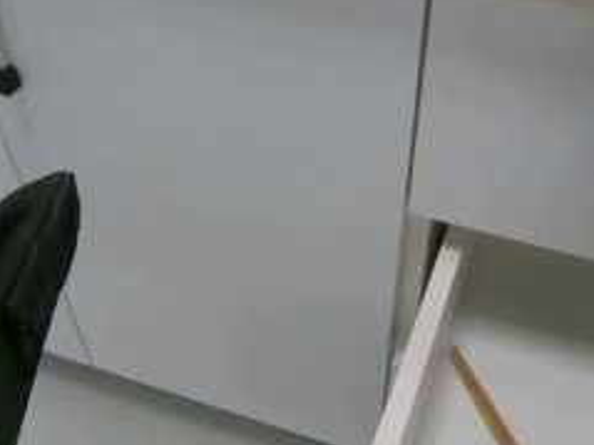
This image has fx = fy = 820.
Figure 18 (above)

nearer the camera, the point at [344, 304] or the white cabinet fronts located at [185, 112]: The white cabinet fronts located at [185, 112]
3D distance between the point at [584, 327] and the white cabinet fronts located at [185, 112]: 17.2in
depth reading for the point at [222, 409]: 42.7in
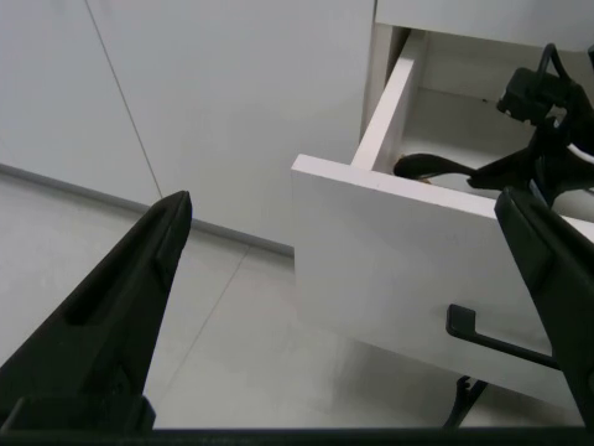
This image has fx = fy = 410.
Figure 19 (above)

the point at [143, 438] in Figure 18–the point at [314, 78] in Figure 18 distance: 25.4in
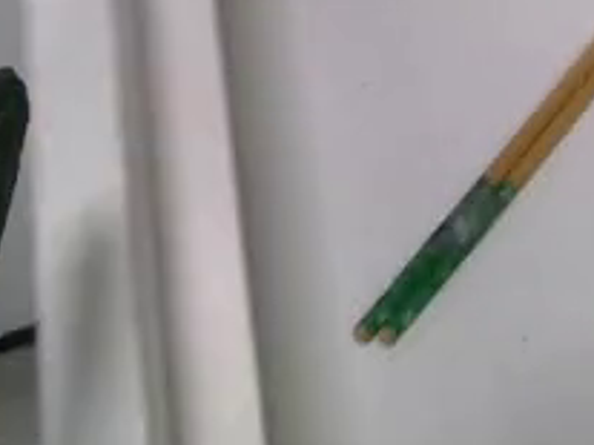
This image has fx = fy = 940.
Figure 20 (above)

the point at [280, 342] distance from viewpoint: 13.4in
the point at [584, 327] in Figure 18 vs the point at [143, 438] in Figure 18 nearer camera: The point at [584, 327] in Figure 18
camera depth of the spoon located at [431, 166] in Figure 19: 18.2in
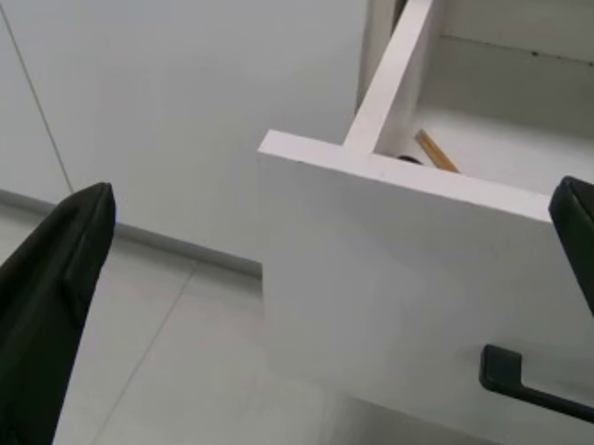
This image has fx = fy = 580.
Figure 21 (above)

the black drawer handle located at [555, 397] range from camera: 12.5in
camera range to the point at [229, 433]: 27.5in
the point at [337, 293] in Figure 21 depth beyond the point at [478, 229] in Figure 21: 2.9in
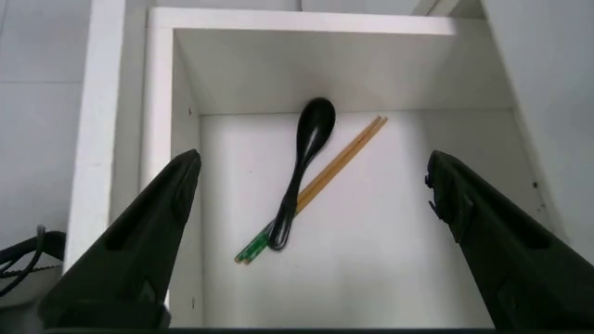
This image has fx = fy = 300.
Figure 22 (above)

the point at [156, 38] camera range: 8.7in
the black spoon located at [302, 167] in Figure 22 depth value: 13.3in
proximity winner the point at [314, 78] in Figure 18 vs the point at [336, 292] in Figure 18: The point at [314, 78] in Figure 18
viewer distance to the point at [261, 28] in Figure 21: 20.5in
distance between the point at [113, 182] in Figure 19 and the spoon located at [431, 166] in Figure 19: 24.7in
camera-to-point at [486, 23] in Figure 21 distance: 25.4in
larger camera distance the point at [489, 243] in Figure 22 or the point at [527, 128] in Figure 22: The point at [527, 128] in Figure 22
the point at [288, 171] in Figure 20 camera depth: 13.8in
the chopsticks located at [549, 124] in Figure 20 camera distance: 13.8in
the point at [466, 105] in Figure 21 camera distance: 23.2in
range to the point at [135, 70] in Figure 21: 23.6in
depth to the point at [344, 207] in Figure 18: 26.6in
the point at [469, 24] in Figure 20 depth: 14.2in
